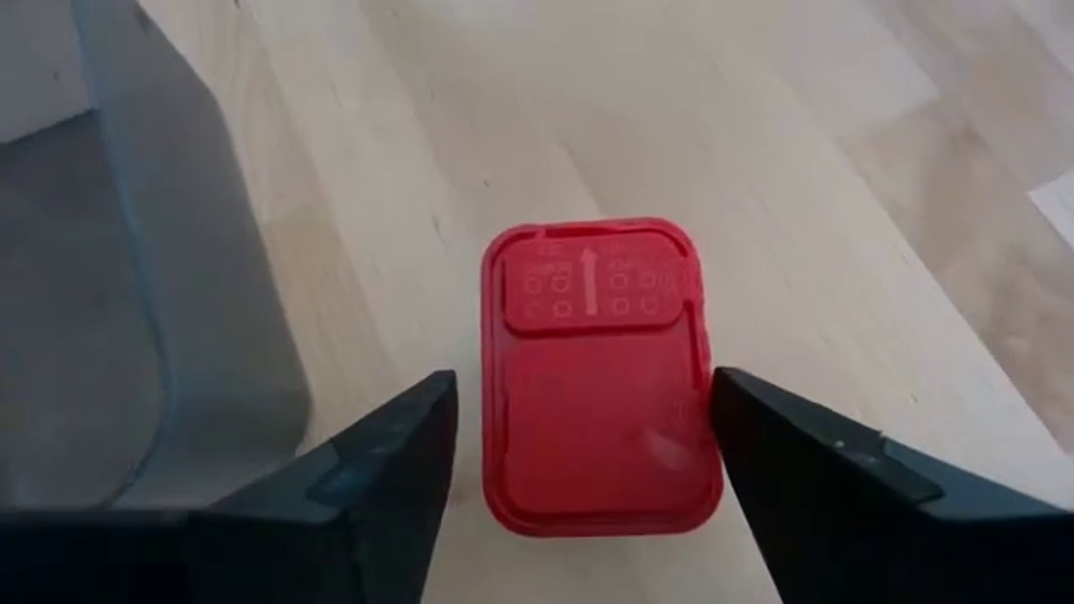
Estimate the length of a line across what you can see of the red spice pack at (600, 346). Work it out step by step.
Physical span ≈ 6.5 cm
Edges: (599, 220), (603, 536)
Span in pixels = sqrt((603 - 599)^2 + (536 - 220)^2) = 316 px
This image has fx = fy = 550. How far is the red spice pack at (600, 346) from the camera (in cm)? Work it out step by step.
Distance = focal length * physical span / span in pixels = 550 * 6.5 / 316 = 11.3 cm
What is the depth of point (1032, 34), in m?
0.214
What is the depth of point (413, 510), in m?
0.076
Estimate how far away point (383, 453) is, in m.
0.068
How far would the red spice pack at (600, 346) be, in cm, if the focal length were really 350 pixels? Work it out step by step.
Distance = focal length * physical span / span in pixels = 350 * 6.5 / 316 = 7.2 cm
